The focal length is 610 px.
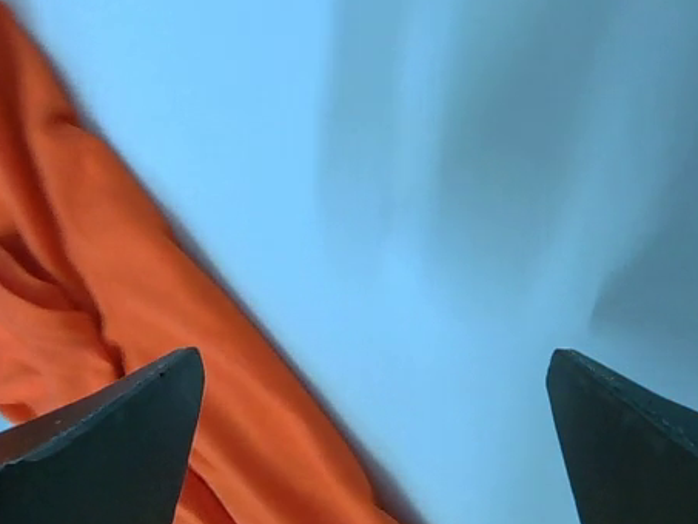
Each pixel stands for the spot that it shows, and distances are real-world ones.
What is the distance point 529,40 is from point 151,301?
193mm

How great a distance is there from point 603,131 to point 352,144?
0.076 meters

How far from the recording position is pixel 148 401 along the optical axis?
4.56 inches

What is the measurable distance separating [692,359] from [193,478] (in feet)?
0.842

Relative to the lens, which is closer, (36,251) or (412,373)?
(412,373)

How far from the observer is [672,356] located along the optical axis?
144 millimetres

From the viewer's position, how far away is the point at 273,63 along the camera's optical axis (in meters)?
0.199

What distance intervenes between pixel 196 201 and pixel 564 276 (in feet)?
0.492

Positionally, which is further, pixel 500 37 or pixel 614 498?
pixel 500 37

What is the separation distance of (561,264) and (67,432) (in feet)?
0.394

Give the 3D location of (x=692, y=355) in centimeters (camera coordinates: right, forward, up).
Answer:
(8.4, 14.1, -2.3)

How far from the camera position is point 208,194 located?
239 millimetres

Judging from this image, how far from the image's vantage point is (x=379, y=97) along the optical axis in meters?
0.176

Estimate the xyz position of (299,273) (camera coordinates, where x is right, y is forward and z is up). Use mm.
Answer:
(-18, 220, -4)

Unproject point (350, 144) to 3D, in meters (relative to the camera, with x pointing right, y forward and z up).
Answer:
(0.001, 0.188, 0.036)

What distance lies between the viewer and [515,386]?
176mm

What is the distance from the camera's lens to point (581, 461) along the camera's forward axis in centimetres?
12.2

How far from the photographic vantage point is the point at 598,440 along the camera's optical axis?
113 mm

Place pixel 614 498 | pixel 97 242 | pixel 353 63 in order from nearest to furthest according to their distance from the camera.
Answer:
pixel 614 498 < pixel 353 63 < pixel 97 242

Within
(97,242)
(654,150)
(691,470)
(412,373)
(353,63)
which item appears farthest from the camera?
(97,242)

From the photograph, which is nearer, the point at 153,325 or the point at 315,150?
the point at 315,150

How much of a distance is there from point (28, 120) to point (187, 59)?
10.2 centimetres

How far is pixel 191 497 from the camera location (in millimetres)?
315
